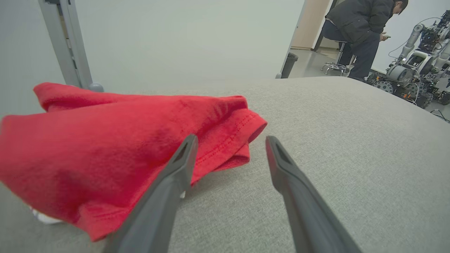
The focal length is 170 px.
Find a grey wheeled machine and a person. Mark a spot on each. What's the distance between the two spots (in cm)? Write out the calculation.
Grey wheeled machine: at (411, 70), depth ≈ 168.7 cm
Person: at (358, 21), depth ≈ 174.1 cm
Difference in the image plane ≈ 75.3 cm
Depth difference = 174.1 - 168.7 = 5.4 cm
Distance = √(difference in the image plane² + depth difference²) = √(75.3² + 5.4²) = 75.5 cm
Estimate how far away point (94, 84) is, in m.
0.575
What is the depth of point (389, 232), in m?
0.181
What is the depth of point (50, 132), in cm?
11.7
